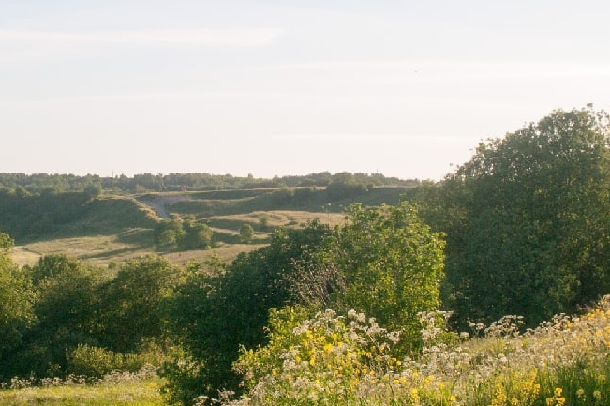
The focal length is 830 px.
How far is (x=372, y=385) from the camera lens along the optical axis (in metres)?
7.38

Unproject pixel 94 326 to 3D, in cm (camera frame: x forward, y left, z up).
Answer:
(4350, 1127, -660)

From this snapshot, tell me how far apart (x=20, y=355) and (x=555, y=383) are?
122 ft

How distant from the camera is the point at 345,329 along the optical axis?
856 cm

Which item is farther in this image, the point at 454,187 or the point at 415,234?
the point at 454,187

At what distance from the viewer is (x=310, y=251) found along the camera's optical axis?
85.1 ft

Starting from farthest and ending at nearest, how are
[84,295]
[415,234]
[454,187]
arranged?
1. [84,295]
2. [454,187]
3. [415,234]

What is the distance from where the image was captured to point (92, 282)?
45.0 m

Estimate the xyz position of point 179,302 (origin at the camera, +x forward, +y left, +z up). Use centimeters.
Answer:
(2582, 397, -311)

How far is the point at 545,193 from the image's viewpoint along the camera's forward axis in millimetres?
28105

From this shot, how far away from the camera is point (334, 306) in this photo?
63.4ft

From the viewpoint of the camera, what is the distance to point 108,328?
43734 millimetres

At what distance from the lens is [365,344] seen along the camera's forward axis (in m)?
10.7

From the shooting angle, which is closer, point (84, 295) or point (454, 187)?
point (454, 187)

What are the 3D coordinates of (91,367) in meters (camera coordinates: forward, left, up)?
(39.29, 10.31, -7.89)

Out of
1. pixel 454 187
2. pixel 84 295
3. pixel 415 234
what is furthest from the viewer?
pixel 84 295

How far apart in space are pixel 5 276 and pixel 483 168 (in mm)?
24127

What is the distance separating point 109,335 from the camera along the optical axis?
43654mm

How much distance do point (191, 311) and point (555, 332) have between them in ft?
54.7

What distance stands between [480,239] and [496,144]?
167 inches

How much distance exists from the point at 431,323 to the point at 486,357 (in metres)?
1.51

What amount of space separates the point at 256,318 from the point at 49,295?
22744 millimetres
